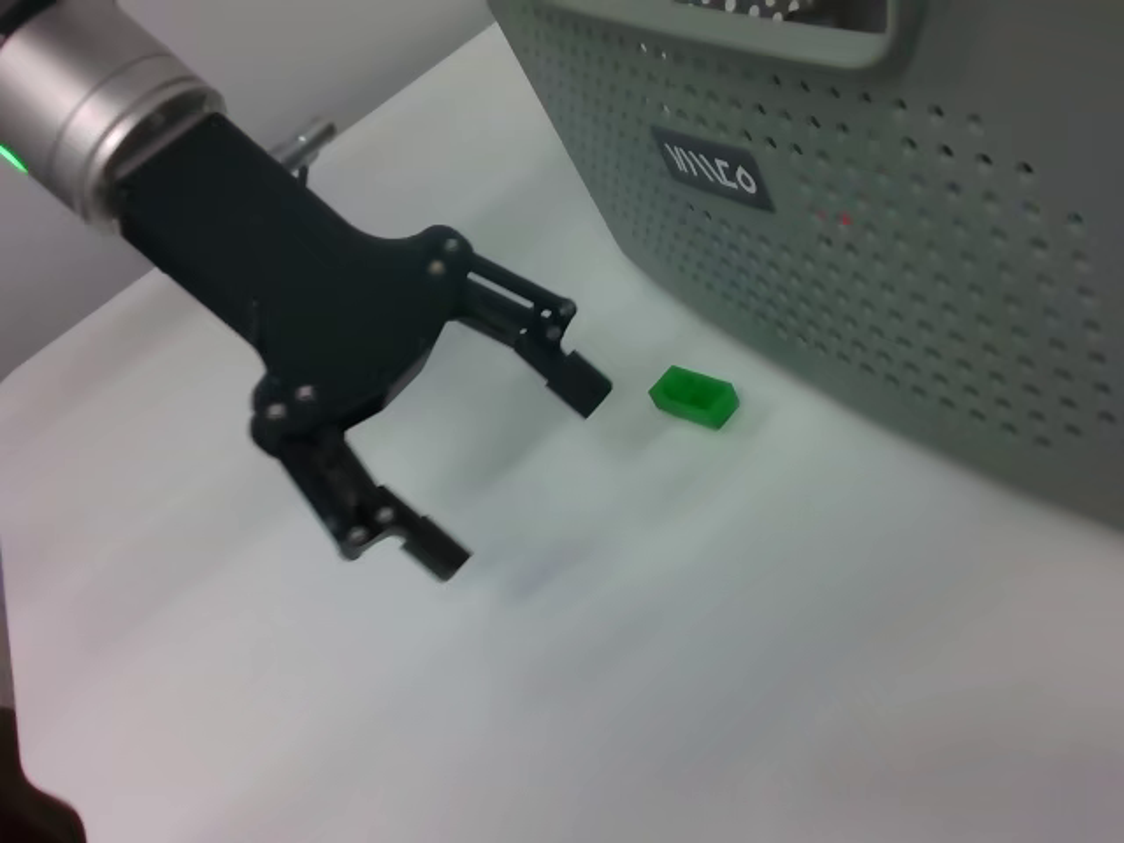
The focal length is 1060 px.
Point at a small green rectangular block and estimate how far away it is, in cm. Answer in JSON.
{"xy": [696, 396], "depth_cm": 39.1}
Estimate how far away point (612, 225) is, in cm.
45.5
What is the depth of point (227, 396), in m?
0.567
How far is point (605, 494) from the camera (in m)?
0.391
